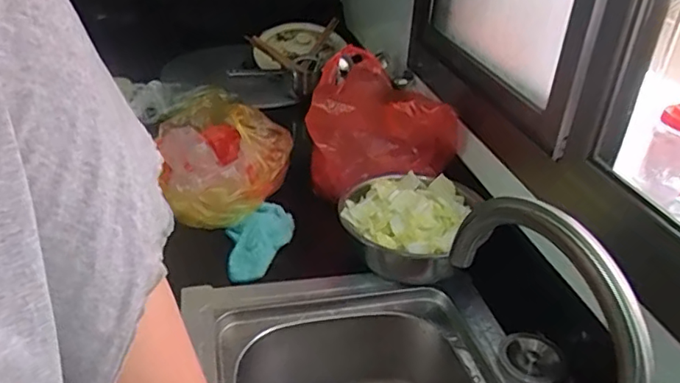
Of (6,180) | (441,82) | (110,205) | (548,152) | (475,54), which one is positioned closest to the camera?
(6,180)

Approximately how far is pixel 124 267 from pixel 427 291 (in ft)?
2.14

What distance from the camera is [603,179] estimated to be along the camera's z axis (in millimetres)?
642

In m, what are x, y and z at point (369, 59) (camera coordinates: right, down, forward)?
(0.053, -0.237, 1.030)

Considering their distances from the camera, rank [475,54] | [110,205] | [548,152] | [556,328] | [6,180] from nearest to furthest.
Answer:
[6,180]
[110,205]
[548,152]
[556,328]
[475,54]

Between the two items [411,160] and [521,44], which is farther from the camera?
[411,160]

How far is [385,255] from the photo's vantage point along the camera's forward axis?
2.859 ft

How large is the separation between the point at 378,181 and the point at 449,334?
260mm

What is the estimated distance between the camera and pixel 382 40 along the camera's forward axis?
1364 mm

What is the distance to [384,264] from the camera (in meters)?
0.89

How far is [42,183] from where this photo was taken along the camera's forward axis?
0.772ft

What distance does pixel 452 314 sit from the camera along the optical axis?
0.85m

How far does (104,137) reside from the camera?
25.7 centimetres

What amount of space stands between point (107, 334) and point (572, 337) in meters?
0.70

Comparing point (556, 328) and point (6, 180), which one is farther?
point (556, 328)

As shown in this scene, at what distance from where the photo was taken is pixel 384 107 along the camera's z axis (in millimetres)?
974

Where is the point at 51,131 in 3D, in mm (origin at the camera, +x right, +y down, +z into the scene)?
(-117, -24, 233)

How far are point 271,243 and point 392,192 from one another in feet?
0.68

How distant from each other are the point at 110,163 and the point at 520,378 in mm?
634

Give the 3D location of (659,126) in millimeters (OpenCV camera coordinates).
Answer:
(397, -81, 715)

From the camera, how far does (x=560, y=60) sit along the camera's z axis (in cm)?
72.8

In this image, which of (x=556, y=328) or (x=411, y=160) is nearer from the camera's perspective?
(x=556, y=328)

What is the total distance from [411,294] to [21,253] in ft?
2.34
